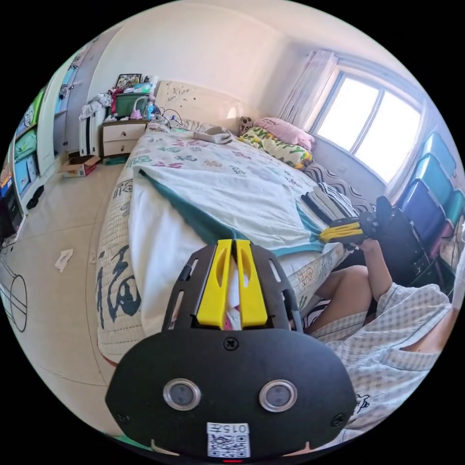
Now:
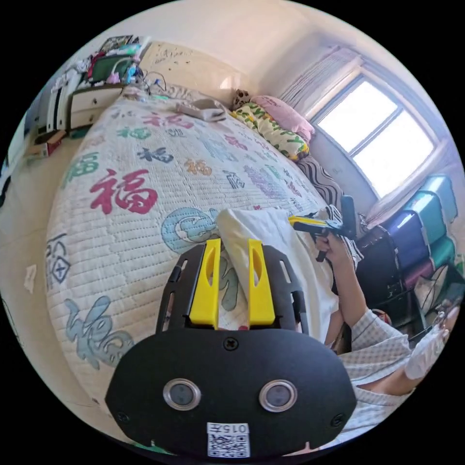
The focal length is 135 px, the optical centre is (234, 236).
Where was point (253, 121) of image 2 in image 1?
[258, 142]
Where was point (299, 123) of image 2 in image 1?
[297, 135]
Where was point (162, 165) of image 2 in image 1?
[191, 162]
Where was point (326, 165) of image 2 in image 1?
[330, 167]
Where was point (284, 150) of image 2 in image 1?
[289, 161]
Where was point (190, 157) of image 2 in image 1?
[207, 160]
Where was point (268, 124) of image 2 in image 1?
[271, 142]
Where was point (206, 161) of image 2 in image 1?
[218, 161]
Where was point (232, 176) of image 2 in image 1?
[236, 169]
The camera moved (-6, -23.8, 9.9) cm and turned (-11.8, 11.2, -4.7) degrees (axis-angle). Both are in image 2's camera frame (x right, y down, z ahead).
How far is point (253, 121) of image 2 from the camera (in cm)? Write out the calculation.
Match in image 1: (258, 142)
Lens distortion: too large to triangulate
Estimated depth ≈ 124.7 cm
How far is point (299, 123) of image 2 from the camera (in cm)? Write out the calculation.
Match in image 1: (297, 135)
Lens distortion: too large to triangulate
Estimated depth ≈ 118.8 cm
